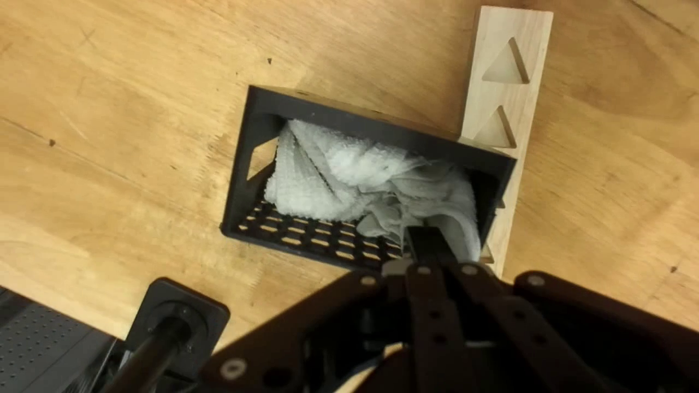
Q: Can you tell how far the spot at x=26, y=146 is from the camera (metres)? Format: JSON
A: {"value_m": 0.332}
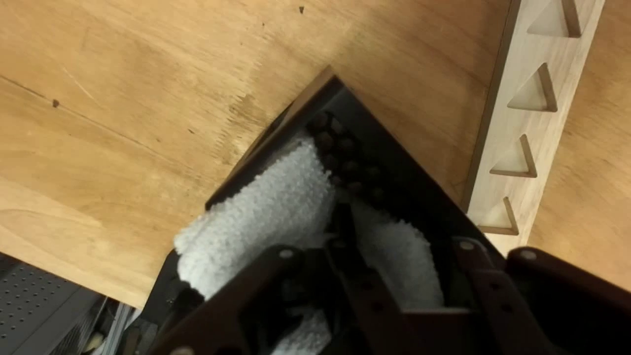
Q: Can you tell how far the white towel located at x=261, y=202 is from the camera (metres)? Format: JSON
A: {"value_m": 0.135}
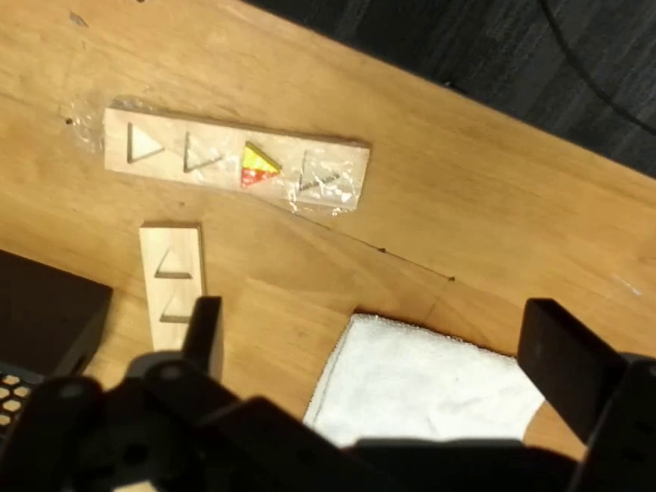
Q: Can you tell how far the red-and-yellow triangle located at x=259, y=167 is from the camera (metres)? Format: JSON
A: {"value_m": 0.437}
